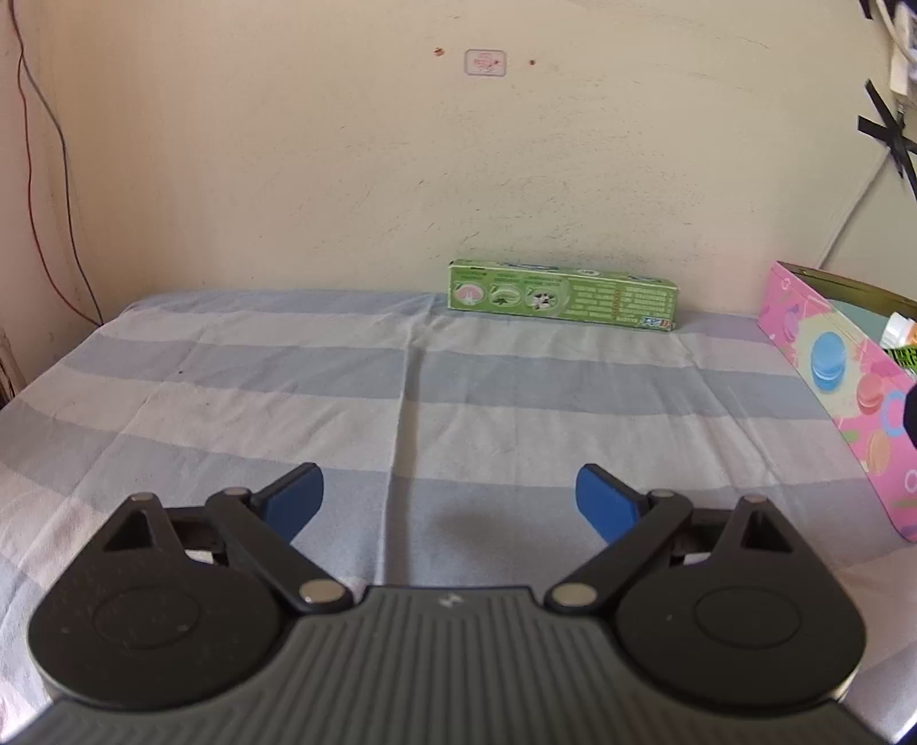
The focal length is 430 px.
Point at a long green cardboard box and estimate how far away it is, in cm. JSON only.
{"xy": [562, 302], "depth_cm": 32.4}
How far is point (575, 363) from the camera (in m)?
0.271
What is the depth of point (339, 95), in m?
0.289
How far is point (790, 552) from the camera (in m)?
0.060
